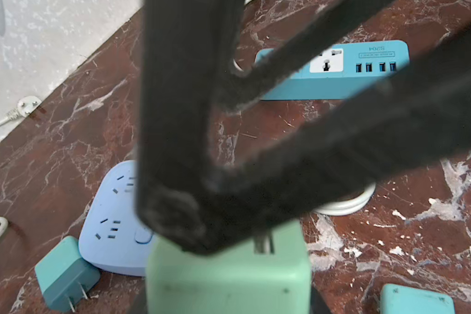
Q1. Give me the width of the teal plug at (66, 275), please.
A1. 2.1 inches

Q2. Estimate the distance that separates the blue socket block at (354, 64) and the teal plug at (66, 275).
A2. 13.0 inches

